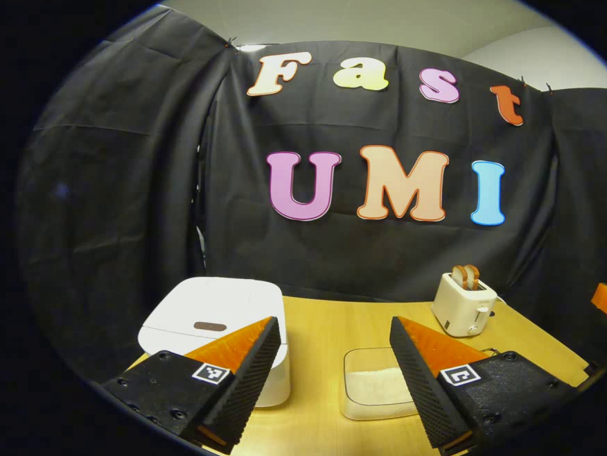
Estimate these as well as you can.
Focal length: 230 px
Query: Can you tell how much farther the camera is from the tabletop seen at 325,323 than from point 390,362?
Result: approximately 19.9cm
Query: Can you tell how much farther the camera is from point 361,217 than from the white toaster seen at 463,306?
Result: approximately 35.5cm
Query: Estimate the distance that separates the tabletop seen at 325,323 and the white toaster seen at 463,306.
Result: approximately 38.5cm
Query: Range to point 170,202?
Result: approximately 70.6cm
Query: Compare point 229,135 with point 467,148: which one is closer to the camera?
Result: point 467,148
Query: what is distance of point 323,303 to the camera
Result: approximately 72.0cm
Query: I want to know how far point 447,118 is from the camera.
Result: approximately 59.8cm
